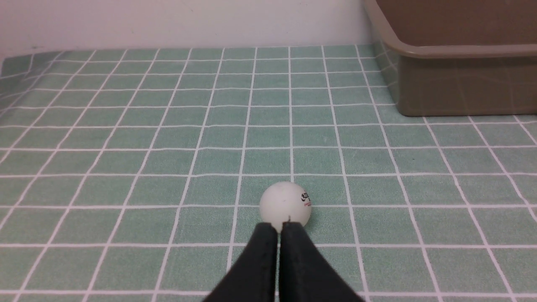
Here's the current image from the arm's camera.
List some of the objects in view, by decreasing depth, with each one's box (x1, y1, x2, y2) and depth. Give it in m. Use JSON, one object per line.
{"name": "brown plastic bin", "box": [363, 0, 537, 116], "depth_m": 0.323}
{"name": "white ball", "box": [260, 181, 312, 233], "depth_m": 0.269}

